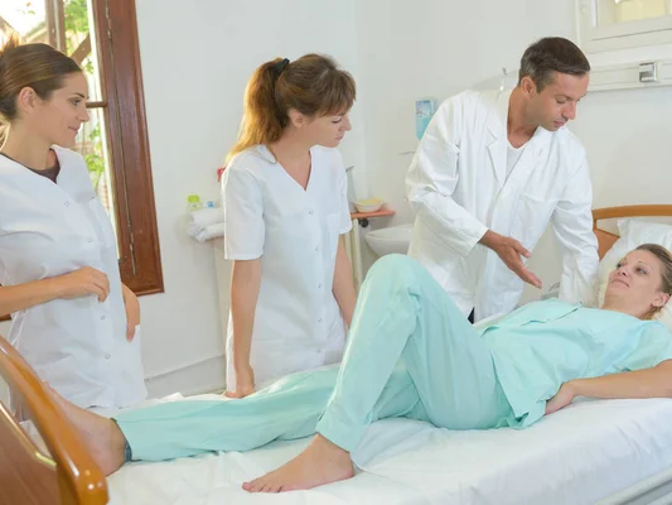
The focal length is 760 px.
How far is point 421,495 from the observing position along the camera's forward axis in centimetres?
131

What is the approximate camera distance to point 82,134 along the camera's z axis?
3176mm

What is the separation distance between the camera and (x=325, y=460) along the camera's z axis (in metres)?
1.42

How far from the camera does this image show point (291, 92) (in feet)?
5.87

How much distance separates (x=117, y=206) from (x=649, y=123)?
2.10 m

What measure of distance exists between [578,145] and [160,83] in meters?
1.82

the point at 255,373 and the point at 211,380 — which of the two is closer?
the point at 255,373

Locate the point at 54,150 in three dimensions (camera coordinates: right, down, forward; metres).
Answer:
(-0.66, -0.24, 1.78)

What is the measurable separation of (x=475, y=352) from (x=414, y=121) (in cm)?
210

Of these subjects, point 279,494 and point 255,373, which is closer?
point 279,494

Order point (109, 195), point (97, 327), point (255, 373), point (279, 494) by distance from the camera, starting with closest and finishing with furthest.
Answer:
point (279, 494)
point (97, 327)
point (255, 373)
point (109, 195)

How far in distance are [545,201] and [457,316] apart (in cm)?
85

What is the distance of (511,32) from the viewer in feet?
9.65

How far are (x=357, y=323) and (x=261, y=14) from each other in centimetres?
240

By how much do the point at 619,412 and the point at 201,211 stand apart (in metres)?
2.10

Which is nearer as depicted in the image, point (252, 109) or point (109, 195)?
point (252, 109)

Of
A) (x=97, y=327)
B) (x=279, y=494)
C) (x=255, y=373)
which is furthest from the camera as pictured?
(x=255, y=373)

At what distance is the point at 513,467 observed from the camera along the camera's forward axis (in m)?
1.42

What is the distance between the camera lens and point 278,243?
6.30 ft

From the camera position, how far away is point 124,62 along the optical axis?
125 inches

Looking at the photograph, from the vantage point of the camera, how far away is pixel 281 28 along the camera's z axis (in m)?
3.58

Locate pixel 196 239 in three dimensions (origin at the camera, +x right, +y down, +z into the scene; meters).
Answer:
(-0.61, -0.06, 3.34)

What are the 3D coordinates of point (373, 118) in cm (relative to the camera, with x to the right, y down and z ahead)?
(19, -67, 376)
